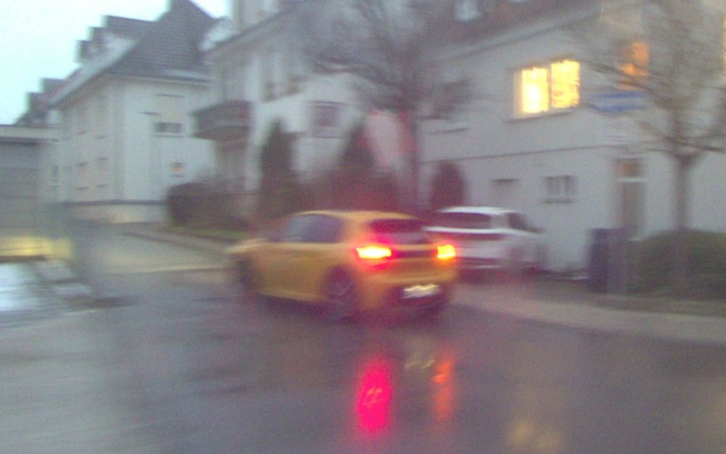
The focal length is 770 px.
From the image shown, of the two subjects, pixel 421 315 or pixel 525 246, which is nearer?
pixel 421 315

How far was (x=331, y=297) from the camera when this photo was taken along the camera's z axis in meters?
10.3

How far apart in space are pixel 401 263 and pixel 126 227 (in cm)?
2686

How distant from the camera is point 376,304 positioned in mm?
9705

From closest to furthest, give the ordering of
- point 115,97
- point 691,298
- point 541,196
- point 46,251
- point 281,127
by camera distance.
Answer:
point 691,298
point 46,251
point 541,196
point 281,127
point 115,97

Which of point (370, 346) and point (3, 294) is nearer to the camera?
point (370, 346)

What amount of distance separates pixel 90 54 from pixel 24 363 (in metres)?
42.3

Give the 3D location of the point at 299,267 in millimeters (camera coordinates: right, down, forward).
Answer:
(-875, 551, 10884)

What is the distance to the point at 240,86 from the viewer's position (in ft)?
97.8

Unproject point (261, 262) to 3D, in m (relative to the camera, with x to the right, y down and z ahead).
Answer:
(-1.50, 0.51, 11.66)

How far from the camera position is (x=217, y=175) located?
3168 centimetres

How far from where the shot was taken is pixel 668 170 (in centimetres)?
1609

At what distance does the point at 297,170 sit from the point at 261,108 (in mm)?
3509

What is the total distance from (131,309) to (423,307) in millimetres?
4297

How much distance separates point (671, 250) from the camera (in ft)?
42.2

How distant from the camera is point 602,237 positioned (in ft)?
49.2

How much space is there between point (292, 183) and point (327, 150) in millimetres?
2333

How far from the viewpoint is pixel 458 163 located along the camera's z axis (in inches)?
909

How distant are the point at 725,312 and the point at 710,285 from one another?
1.60 feet

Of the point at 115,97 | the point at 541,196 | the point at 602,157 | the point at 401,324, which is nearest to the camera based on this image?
the point at 401,324

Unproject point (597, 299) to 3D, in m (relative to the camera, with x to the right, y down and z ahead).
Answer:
(3.67, 1.10, 11.93)

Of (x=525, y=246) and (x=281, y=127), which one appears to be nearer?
(x=525, y=246)

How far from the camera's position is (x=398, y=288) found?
975cm
